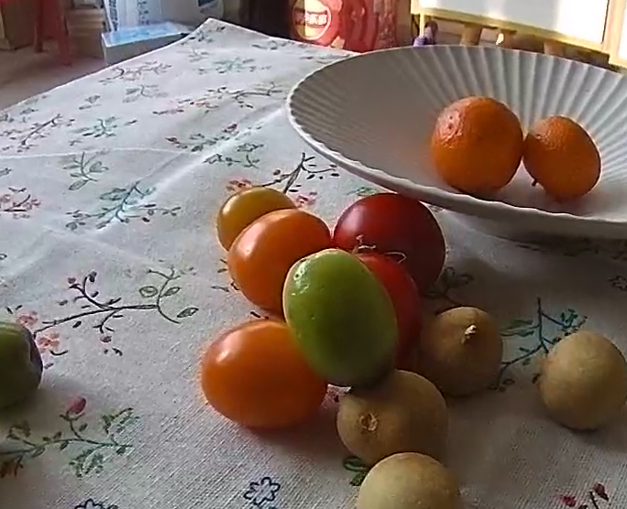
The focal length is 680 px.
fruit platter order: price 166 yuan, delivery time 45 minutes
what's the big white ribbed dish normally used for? holding or serving food
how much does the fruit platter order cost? 166 yuan
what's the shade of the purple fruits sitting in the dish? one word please orange
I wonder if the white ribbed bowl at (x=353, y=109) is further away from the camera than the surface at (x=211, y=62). no
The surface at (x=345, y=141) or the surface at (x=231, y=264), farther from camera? the surface at (x=345, y=141)
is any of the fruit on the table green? yes, some is green
